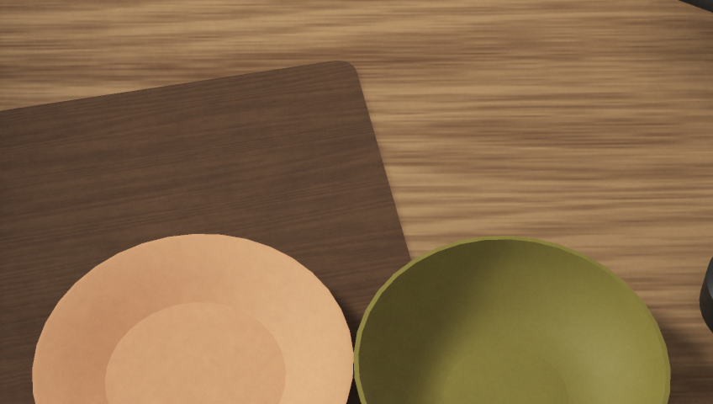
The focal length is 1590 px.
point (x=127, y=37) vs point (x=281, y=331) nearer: point (x=281, y=331)
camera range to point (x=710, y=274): 104 centimeters
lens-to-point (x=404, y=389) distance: 100 centimeters
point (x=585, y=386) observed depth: 101 centimeters
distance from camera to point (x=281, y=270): 105 centimeters
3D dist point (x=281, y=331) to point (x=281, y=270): 4 centimeters
